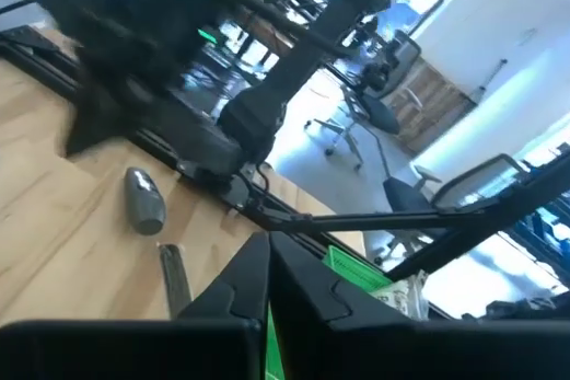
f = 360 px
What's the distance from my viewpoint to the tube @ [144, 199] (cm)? 43.8
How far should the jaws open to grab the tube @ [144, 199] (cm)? 4.9
